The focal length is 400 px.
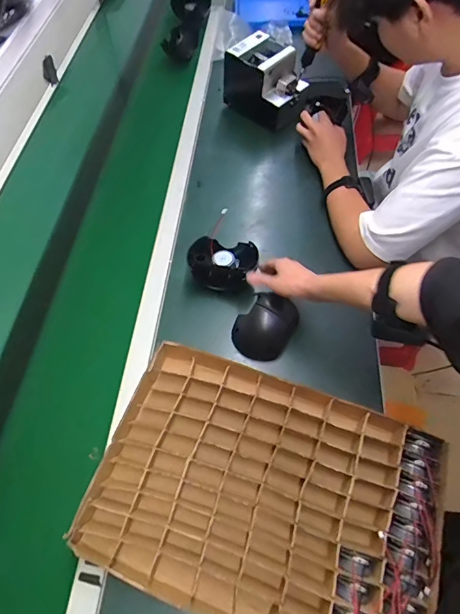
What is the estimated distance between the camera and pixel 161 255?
822 mm

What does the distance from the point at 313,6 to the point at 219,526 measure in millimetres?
1007

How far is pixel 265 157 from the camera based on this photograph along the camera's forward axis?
0.982 metres

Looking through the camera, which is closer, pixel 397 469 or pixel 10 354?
pixel 397 469

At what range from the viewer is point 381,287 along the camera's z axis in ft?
1.789

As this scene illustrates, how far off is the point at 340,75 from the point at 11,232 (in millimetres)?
940

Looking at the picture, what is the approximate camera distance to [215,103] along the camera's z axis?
1.073m

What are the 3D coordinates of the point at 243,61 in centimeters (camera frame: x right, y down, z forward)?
(3.1, -59.7, 94.3)

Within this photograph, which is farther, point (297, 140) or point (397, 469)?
point (297, 140)

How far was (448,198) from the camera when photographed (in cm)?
63.6

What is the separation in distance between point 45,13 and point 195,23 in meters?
1.084

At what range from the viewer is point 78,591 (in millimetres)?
551

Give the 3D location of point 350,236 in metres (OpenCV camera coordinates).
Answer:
(0.237, -0.141, 0.798)

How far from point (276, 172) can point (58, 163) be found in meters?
0.585

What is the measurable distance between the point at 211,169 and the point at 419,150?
461 millimetres

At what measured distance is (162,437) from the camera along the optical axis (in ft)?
1.964

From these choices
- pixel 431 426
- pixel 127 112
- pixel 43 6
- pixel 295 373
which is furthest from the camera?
pixel 127 112

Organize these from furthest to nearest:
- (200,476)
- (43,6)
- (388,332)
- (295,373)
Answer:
1. (295,373)
2. (200,476)
3. (388,332)
4. (43,6)

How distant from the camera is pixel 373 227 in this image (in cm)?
72.2

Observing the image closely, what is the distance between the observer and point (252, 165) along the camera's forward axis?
0.986 meters

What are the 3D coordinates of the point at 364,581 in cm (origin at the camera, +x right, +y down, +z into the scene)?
(16.8, 34.3, 52.8)

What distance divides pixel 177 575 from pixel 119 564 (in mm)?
82

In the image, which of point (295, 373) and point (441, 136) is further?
point (295, 373)
